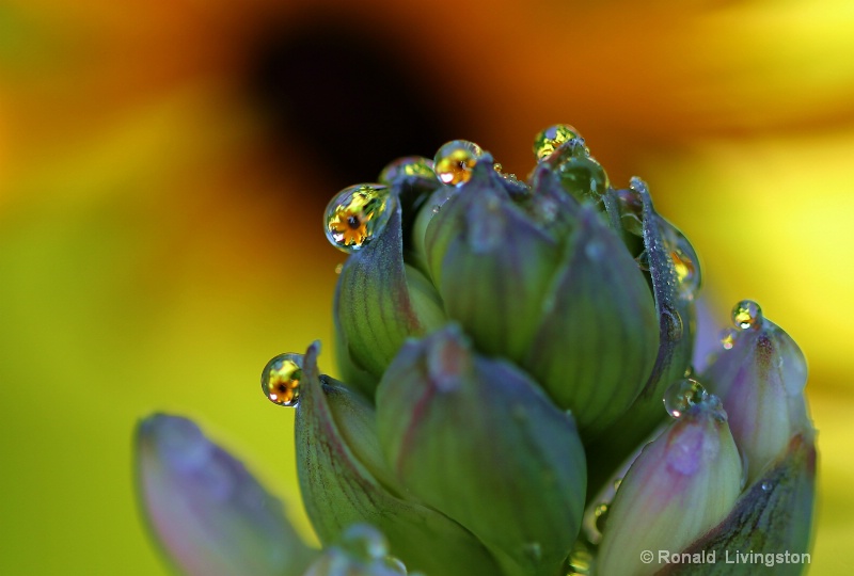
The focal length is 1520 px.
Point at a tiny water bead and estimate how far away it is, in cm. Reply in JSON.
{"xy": [357, 216], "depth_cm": 5.6}
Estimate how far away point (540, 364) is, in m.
0.05
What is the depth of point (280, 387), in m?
0.05
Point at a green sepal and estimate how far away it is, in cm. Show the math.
Position in the image: (668, 347)
Edge pixels: (594, 492), (645, 185)
Span in the image = √((645 - 594)² + (492 - 185)²) = 311 px
Real span ≈ 1.1 cm
Depth = focal length × real span / span in the image = 1520 × 1.1 / 311 = 5.4 cm
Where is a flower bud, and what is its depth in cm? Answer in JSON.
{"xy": [595, 329], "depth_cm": 4.9}
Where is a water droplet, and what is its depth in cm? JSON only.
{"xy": [682, 259], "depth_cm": 5.6}
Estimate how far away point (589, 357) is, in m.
0.05
